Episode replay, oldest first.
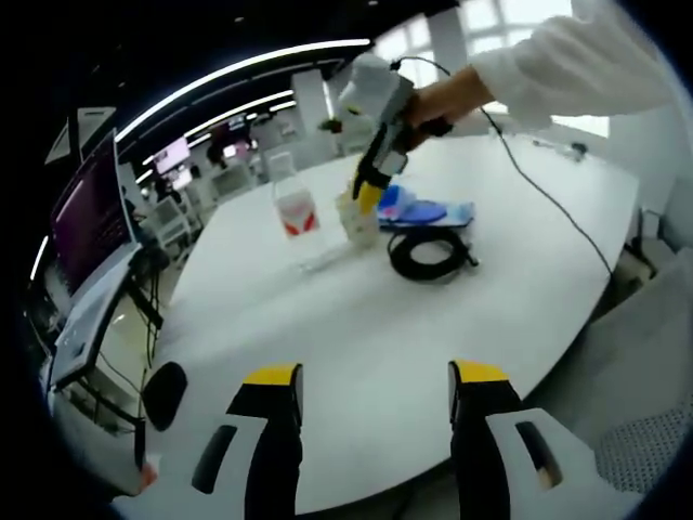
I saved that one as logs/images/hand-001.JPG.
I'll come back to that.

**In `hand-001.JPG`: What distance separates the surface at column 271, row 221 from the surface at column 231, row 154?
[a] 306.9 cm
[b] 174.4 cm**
[a] 306.9 cm

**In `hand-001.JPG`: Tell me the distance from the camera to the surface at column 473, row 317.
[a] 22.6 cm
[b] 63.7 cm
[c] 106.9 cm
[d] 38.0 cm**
[a] 22.6 cm

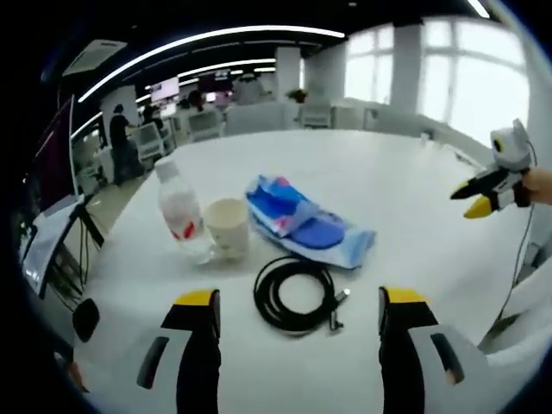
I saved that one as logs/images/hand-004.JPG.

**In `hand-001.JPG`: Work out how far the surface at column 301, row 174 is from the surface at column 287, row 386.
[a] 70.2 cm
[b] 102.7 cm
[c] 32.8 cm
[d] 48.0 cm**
[b] 102.7 cm

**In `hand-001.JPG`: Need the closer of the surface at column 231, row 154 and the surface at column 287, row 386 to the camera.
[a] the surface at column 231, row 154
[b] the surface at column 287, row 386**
[b] the surface at column 287, row 386

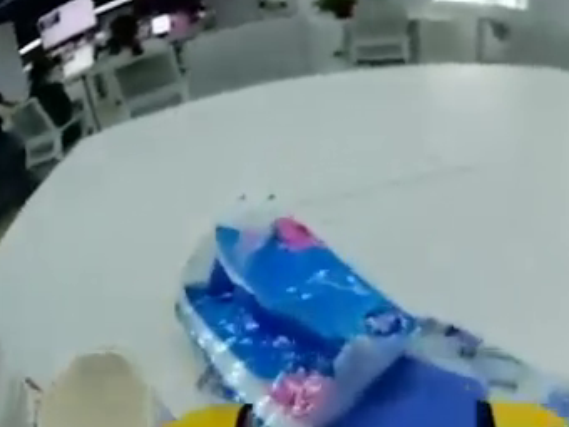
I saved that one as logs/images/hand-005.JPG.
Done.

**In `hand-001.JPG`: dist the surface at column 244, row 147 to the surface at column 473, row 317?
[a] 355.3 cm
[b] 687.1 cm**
[a] 355.3 cm

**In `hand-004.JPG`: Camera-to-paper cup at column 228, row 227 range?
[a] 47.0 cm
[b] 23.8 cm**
[b] 23.8 cm

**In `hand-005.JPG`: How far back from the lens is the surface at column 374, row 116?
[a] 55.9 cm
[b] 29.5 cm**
[a] 55.9 cm

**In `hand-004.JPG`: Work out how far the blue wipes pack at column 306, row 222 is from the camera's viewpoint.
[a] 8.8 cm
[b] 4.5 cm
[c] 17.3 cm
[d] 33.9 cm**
[d] 33.9 cm

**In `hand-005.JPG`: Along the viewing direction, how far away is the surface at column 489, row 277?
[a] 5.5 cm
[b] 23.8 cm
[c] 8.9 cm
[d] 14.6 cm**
[b] 23.8 cm

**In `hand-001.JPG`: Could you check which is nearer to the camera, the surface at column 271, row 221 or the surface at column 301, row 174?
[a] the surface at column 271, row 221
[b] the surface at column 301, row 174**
[a] the surface at column 271, row 221

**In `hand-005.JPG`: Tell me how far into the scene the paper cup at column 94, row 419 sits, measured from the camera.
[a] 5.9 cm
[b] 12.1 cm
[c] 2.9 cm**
[b] 12.1 cm

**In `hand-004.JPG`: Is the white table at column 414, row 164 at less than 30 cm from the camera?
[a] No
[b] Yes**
[a] No

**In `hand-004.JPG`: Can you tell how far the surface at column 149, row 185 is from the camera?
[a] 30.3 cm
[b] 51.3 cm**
[b] 51.3 cm

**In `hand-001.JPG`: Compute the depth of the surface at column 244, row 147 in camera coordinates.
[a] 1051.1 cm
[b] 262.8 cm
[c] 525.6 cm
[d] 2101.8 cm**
[b] 262.8 cm

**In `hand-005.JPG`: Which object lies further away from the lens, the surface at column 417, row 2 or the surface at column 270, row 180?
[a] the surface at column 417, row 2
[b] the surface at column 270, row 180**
[a] the surface at column 417, row 2

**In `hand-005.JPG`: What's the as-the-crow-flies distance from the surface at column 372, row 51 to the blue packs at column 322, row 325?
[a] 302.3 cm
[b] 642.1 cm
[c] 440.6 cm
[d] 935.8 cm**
[a] 302.3 cm

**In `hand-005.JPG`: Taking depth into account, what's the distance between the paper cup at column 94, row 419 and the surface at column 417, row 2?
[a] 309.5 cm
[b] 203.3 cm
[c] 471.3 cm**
[c] 471.3 cm

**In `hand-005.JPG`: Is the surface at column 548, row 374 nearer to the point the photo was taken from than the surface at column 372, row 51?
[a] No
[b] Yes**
[b] Yes

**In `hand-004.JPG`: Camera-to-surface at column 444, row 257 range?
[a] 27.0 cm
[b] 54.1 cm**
[a] 27.0 cm

